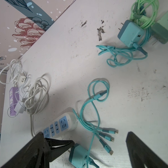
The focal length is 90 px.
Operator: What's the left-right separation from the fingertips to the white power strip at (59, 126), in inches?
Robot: 3.2 in left or so.
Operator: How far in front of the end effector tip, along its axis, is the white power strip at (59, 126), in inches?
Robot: 5.7 in or so.
